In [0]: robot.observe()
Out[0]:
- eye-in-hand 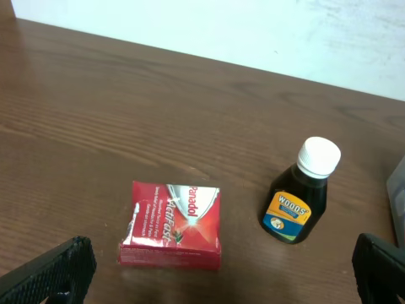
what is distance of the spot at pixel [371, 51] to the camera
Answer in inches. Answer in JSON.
{"value_in": 20.3}
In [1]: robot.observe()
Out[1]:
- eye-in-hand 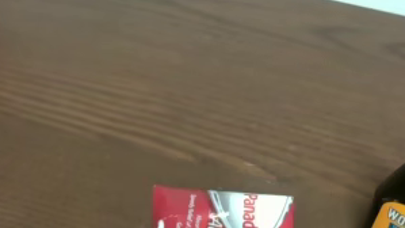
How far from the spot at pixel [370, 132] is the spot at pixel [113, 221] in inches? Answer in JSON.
{"value_in": 8.8}
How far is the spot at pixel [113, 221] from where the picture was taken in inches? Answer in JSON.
{"value_in": 11.6}
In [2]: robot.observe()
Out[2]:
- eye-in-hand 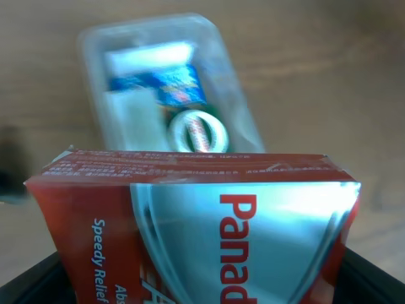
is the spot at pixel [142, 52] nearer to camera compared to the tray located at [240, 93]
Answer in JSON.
{"value": true}
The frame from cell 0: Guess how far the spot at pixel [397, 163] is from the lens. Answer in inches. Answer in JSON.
{"value_in": 15.6}
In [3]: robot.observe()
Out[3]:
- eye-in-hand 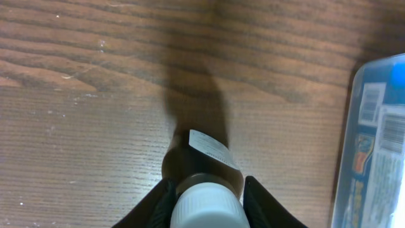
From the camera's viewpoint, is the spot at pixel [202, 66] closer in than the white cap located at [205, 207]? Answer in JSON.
{"value": false}
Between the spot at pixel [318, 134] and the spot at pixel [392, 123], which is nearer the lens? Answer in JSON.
{"value": "spot at pixel [392, 123]"}
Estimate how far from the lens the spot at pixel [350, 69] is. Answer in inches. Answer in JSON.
{"value_in": 7.0}
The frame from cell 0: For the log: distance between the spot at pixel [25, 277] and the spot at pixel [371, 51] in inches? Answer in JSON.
{"value_in": 24.7}
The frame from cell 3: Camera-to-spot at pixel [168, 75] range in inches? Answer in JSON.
{"value_in": 6.8}
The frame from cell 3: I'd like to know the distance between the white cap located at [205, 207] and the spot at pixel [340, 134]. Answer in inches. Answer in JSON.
{"value_in": 6.7}
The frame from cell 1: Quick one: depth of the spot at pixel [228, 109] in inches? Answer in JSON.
{"value_in": 15.3}
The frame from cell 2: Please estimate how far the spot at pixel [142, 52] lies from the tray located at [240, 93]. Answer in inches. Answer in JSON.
{"value_in": 5.9}
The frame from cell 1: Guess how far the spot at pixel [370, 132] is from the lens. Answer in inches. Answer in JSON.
{"value_in": 14.5}
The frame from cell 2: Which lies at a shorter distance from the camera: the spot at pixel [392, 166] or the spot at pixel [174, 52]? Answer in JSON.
{"value": "spot at pixel [174, 52]"}
